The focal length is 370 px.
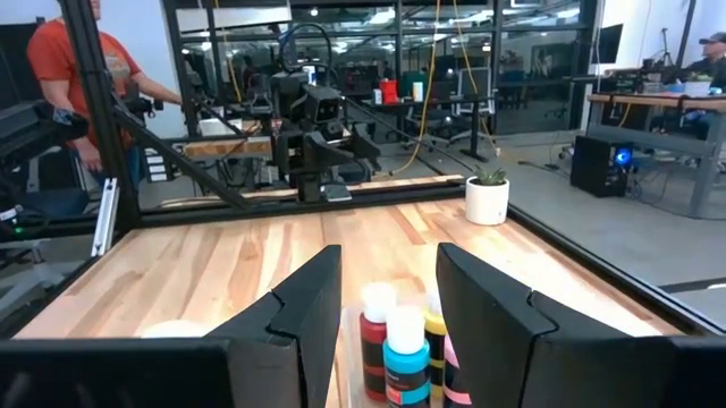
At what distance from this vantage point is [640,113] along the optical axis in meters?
3.287

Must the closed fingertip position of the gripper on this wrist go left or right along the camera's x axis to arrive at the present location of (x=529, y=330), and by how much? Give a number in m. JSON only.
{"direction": "right", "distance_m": 0.017}

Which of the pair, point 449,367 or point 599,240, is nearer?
point 449,367

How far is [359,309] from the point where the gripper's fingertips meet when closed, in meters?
0.362

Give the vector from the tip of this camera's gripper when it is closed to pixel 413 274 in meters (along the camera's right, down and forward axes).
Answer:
(0.064, 0.086, 0.416)

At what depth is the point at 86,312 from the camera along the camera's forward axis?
46.6 cm

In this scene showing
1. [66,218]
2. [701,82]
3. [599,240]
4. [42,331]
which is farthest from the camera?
[701,82]

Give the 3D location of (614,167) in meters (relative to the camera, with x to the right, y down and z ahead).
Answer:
(2.166, -0.289, 3.143)

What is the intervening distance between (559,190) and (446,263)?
151.16 inches

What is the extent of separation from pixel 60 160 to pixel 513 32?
4.923m

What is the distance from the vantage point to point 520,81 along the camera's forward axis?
16.173 ft

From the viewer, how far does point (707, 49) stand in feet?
10.184

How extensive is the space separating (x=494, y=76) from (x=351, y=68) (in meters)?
1.897

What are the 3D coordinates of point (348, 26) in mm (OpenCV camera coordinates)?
(-150, -2134, 4518)

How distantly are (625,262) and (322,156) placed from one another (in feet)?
7.776

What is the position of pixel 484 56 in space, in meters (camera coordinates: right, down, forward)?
(1.603, -1.877, 4.777)

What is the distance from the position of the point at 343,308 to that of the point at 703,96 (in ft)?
11.466

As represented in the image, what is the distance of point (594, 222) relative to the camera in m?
2.781

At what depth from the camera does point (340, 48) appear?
458.1 centimetres

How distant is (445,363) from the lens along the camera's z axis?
28.1cm

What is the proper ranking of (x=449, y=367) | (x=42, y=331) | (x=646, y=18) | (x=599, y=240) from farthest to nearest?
(x=646, y=18) → (x=599, y=240) → (x=42, y=331) → (x=449, y=367)

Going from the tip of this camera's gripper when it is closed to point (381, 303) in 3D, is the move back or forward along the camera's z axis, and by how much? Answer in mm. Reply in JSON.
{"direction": "forward", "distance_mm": 184}

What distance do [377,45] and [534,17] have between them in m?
2.039

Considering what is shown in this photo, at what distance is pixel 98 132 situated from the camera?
26.00 inches

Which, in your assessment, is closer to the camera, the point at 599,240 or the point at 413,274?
the point at 413,274

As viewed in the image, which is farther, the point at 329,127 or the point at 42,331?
the point at 329,127

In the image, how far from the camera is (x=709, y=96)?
267.5 centimetres
